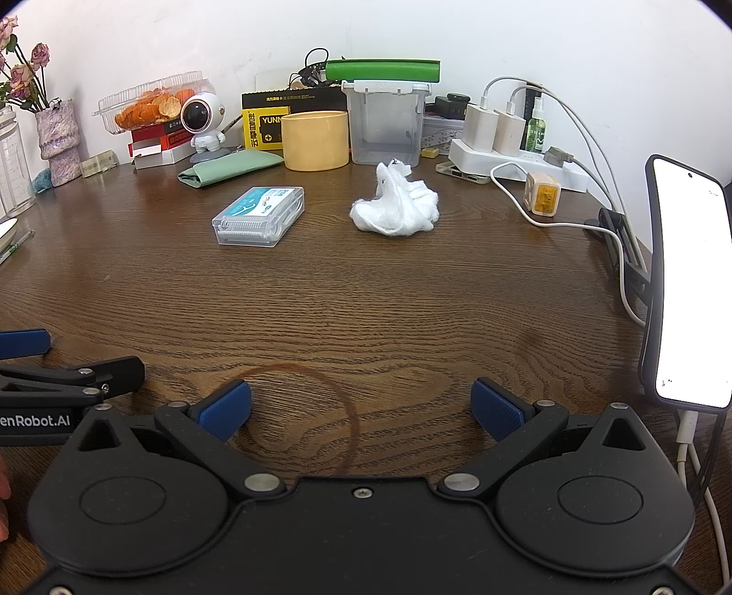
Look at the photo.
Q: Which is the closer of the two, the crumpled white tissue at <397, 206> or the power strip at <522, 159>? Reply in plain English.
A: Between the power strip at <522, 159> and the crumpled white tissue at <397, 206>, the nearer to the camera turns out to be the crumpled white tissue.
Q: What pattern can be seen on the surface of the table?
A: The table has a dark brown wood grain pattern running across it.
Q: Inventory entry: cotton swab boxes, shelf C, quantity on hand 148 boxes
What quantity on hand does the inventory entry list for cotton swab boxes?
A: 148 boxes
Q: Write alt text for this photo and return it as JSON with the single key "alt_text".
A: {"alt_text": "A black gripper with blue tips in front of a dark wooden table holding assorted household items against a white wall."}
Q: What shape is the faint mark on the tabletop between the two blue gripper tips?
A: A curved arc, like part of a ring
